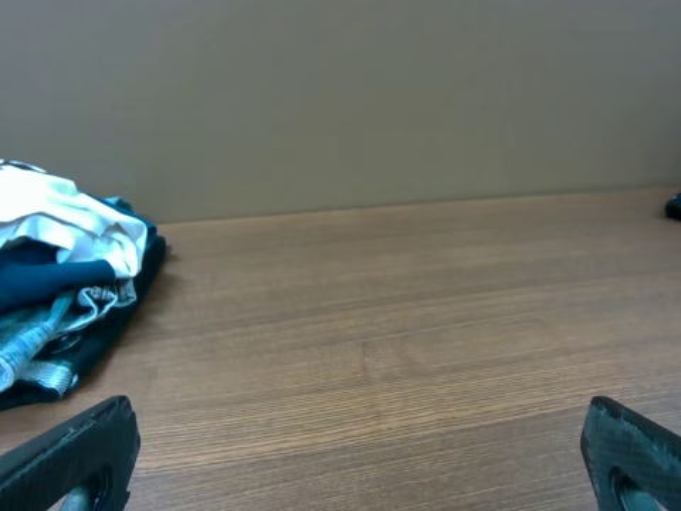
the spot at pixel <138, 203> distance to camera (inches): 23.4
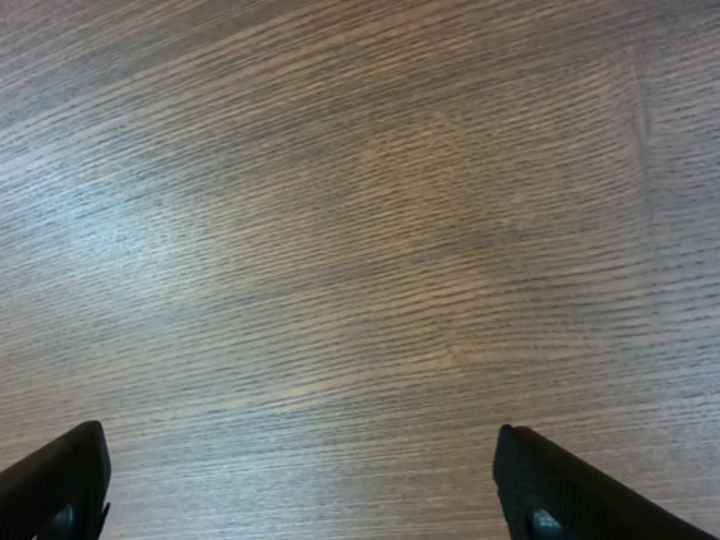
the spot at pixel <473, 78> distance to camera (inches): 6.8
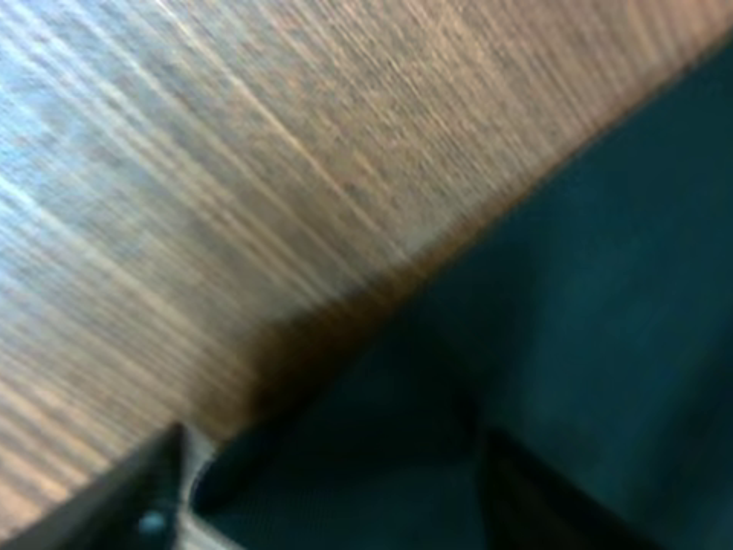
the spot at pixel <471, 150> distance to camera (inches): 3.4
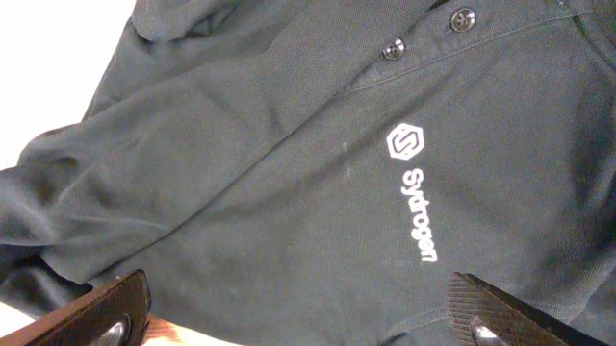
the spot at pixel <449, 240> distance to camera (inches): 7.8
